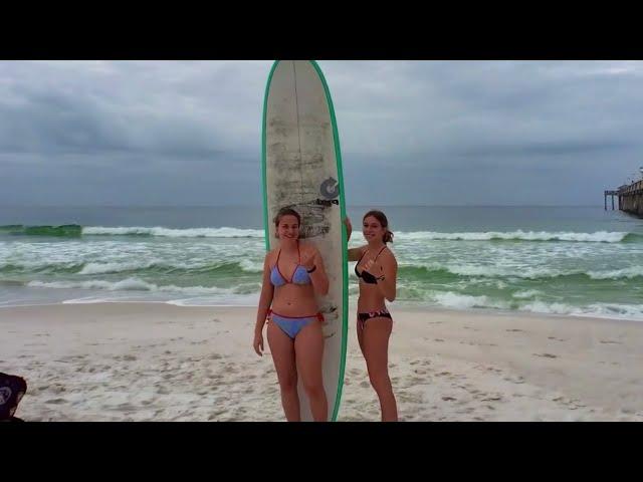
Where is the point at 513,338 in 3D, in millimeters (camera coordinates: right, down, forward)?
(2484, 1265, 6859)

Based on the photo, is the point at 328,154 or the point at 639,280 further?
the point at 639,280

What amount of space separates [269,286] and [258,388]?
198 centimetres

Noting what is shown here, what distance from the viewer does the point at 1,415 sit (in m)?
2.62

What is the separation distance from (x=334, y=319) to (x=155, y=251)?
14901 mm

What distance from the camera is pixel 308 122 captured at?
374 cm

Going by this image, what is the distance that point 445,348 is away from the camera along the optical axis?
20.9 ft

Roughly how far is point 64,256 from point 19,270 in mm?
2300

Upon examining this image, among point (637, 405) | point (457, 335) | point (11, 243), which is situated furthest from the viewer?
point (11, 243)

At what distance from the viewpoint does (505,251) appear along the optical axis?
1719 cm

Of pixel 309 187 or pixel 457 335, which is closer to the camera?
pixel 309 187

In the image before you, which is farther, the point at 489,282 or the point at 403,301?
the point at 489,282

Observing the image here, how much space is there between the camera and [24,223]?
27.7 metres

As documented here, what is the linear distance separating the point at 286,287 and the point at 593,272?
37.3 feet

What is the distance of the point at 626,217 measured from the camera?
1320 inches

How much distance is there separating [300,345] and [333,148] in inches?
54.6

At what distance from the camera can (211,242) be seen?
20.7 metres

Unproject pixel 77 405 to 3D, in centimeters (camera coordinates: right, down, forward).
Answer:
(-205, 138, 448)

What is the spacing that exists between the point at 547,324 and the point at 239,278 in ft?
23.6

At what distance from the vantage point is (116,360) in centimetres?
585

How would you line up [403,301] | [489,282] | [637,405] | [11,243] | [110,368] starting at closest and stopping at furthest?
[637,405], [110,368], [403,301], [489,282], [11,243]

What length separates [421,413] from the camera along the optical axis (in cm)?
432

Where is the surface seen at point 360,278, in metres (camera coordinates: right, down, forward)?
(0.24, 0.23, 3.27)
